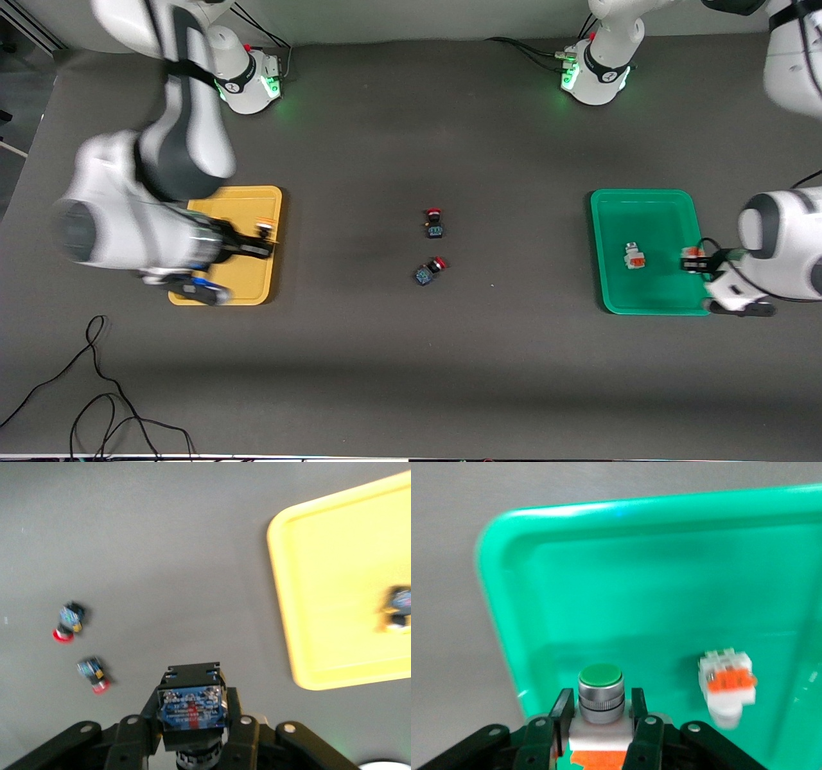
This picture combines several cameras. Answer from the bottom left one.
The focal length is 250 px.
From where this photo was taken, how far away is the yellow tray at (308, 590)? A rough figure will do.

0.41 m

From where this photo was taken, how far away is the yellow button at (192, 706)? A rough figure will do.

0.12 m

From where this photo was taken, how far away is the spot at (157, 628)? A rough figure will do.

0.49 m

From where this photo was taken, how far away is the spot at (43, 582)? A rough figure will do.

0.47 m

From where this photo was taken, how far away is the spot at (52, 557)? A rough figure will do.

0.45 m

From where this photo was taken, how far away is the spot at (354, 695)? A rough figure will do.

0.50 m

